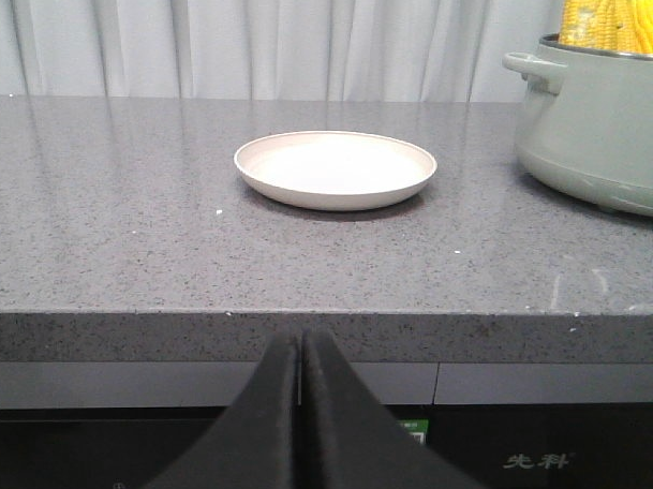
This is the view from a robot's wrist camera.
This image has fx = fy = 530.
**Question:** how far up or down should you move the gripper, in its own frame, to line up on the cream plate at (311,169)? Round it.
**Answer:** Down by 7 centimeters

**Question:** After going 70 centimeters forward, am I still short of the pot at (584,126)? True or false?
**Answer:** False

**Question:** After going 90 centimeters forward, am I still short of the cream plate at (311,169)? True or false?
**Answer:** False

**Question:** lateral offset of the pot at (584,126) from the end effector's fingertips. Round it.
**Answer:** Right by 24 centimeters

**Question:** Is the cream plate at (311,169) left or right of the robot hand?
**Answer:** Right

